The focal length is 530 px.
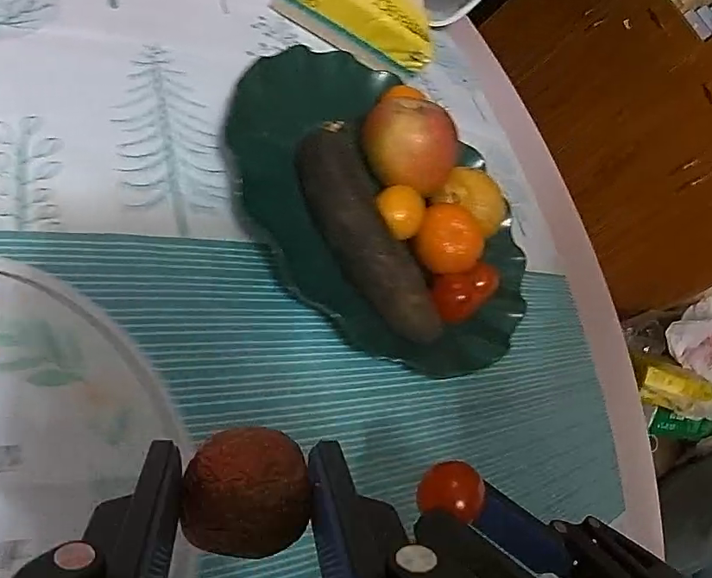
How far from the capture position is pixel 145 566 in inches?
2.73

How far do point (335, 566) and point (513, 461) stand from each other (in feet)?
0.95

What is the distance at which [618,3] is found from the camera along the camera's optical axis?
163.0cm

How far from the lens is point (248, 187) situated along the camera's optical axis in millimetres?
263

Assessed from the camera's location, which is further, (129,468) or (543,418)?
(543,418)

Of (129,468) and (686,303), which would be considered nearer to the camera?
(129,468)

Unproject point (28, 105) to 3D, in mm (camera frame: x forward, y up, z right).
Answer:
(226, 100, -164)

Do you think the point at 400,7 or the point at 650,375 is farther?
the point at 650,375

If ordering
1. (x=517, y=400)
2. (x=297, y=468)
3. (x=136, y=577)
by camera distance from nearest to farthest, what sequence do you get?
(x=136, y=577) → (x=297, y=468) → (x=517, y=400)

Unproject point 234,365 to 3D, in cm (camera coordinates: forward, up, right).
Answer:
(24.1, -3.6, -5.6)

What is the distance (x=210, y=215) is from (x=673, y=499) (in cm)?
176.6

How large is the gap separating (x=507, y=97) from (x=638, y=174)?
132.5 centimetres

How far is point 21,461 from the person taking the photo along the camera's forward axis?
16.3 cm

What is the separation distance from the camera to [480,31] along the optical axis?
2.14m

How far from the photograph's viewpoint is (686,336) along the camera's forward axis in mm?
1532

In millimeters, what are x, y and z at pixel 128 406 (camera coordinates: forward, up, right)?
(201, -49, -93)

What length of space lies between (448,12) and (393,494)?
0.52 meters

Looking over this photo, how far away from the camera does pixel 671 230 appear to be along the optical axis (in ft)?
5.15

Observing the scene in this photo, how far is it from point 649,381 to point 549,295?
1.14 meters

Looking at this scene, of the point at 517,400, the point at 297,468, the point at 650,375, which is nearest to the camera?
the point at 297,468

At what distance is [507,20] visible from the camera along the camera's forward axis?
2.03 m

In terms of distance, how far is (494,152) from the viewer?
1.691 ft

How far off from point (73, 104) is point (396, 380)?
0.24 metres
